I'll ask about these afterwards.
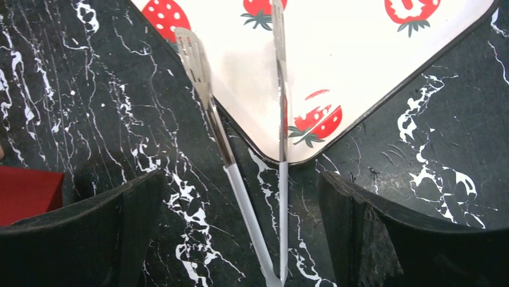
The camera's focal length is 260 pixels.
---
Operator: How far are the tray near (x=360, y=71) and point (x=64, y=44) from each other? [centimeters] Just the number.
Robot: 36.0
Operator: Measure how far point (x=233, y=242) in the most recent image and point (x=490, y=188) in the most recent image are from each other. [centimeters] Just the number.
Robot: 26.2
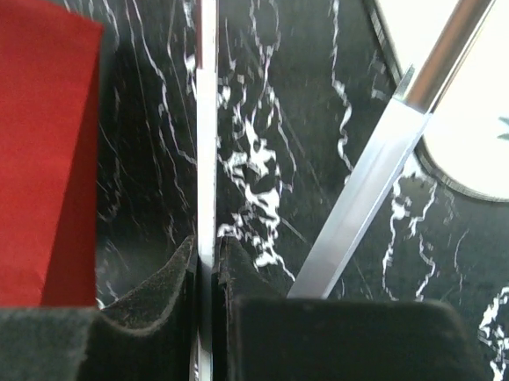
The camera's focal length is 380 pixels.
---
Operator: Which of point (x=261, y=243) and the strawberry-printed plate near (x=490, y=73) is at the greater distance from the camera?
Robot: point (x=261, y=243)
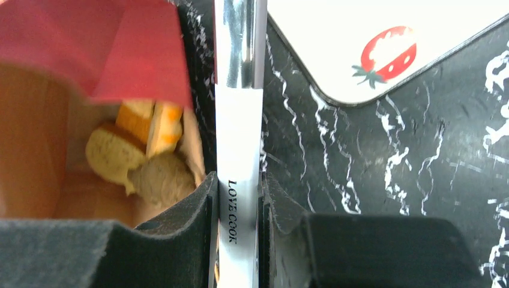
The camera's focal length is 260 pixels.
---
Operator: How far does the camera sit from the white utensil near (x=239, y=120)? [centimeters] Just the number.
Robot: 11.0
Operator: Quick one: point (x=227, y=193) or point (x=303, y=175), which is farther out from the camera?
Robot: point (x=303, y=175)
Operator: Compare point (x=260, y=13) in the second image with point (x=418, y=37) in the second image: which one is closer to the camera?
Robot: point (x=418, y=37) in the second image
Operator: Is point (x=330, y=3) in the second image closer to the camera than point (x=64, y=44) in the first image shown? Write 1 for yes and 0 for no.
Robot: 1
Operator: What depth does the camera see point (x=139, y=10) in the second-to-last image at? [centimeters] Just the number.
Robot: 26.8
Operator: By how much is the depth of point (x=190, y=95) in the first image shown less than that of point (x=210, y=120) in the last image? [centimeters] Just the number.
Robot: 7.6
